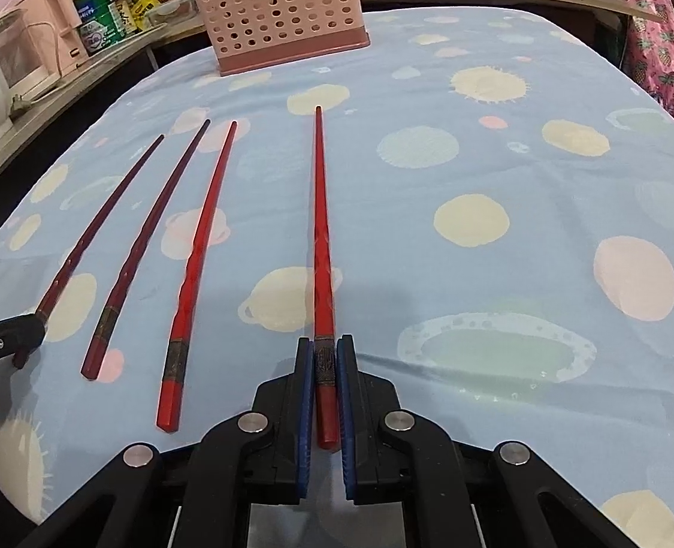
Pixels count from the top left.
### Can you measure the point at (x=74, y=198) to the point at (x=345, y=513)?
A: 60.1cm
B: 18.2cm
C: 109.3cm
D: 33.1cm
D: 33.1cm

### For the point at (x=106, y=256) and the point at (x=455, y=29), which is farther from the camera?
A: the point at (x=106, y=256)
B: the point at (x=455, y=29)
B: the point at (x=455, y=29)

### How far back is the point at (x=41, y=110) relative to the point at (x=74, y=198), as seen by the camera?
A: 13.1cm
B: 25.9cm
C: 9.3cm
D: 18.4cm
C: 9.3cm

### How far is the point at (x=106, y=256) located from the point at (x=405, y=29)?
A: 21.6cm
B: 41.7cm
B: 41.7cm

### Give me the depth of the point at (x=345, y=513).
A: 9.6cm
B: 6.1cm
A: 9.6cm

